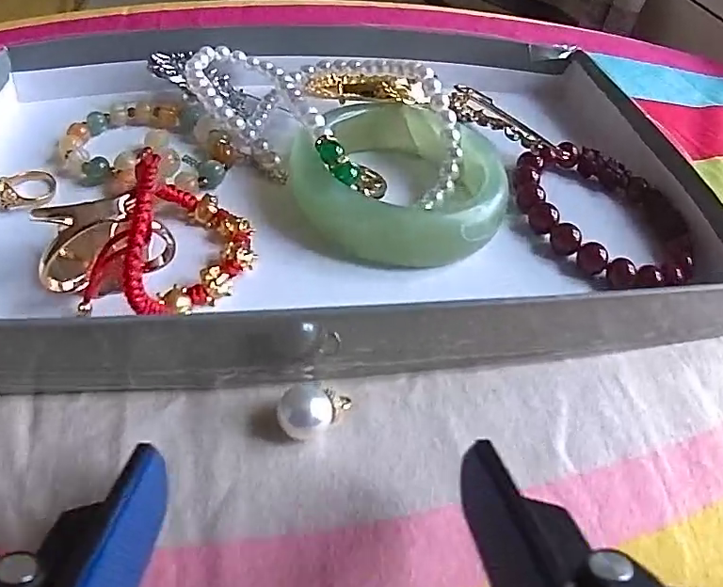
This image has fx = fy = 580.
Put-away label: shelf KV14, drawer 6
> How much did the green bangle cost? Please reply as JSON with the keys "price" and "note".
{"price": null, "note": "The photo can't show what the bangle cost."}
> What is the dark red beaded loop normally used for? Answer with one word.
Adornment
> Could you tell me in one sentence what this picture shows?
A shallow grey box of assorted bracelets and other jewelry sits on a colorful striped cloth, with a single pearl pendant lying in front of it between two gripper fingers.
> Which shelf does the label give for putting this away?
The label gives shelf KV14.
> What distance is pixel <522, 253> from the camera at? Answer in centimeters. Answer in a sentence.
Its depth is about 20.0 cm.
